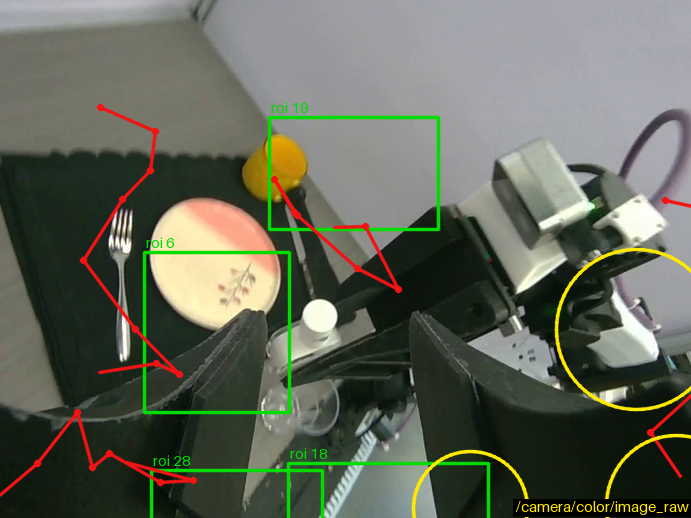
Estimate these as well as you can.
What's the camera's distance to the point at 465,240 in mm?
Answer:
229
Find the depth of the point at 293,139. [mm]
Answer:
916
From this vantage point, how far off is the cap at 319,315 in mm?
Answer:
202
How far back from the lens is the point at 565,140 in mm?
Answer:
665
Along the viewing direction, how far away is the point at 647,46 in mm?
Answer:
565
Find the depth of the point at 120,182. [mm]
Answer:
598
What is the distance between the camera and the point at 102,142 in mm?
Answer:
609
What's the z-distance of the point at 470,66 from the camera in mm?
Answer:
681
